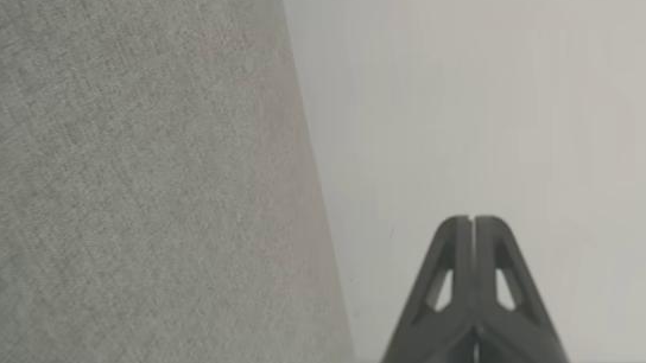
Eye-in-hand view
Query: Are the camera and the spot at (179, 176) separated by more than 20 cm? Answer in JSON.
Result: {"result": true}
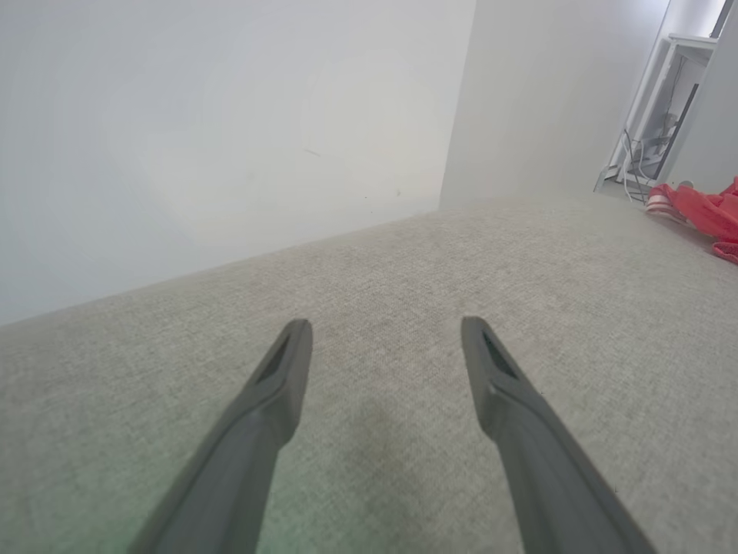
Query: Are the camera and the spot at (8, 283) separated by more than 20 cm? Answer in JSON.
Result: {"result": true}
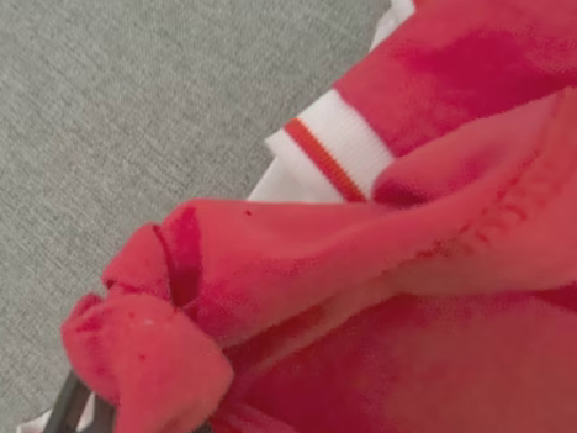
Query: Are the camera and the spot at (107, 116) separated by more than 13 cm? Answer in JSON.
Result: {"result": true}
